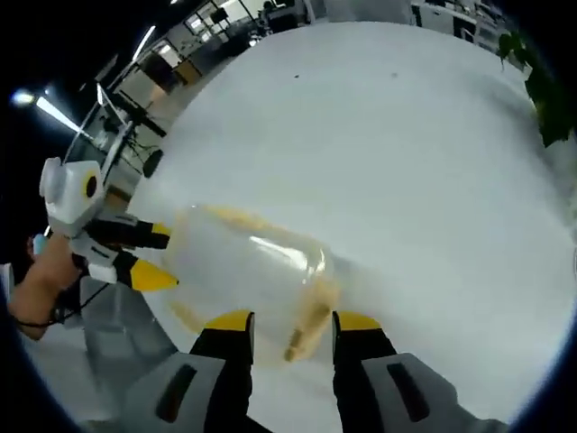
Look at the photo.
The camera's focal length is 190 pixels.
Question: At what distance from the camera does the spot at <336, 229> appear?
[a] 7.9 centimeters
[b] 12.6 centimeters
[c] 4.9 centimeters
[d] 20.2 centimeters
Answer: d

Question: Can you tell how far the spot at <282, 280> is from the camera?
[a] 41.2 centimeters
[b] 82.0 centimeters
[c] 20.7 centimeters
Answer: c

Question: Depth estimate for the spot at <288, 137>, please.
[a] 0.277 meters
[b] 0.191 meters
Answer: a

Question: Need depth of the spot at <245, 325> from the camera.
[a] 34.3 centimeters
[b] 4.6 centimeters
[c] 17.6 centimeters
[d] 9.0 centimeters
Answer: d

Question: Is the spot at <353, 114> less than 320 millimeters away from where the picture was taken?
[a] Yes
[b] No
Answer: a

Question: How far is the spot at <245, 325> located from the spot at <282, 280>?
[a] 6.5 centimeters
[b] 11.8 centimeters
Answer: b

